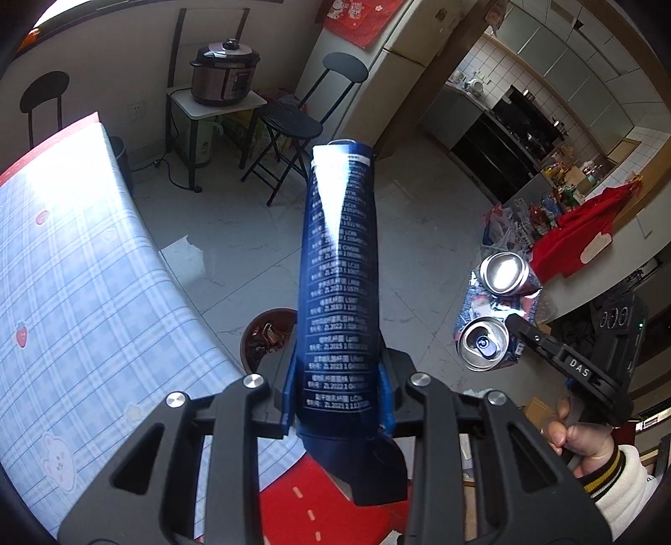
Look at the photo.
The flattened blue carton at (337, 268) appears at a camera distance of 0.09m.
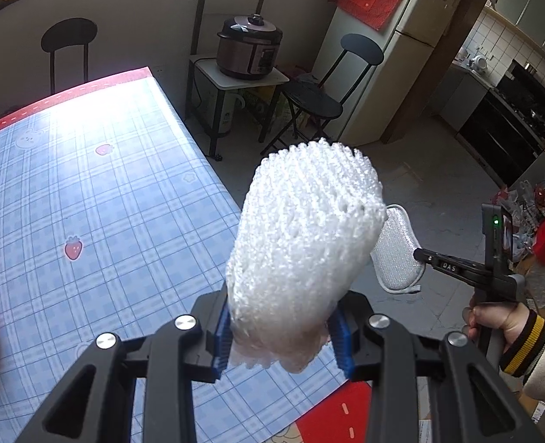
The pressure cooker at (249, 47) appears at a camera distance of 0.92m.
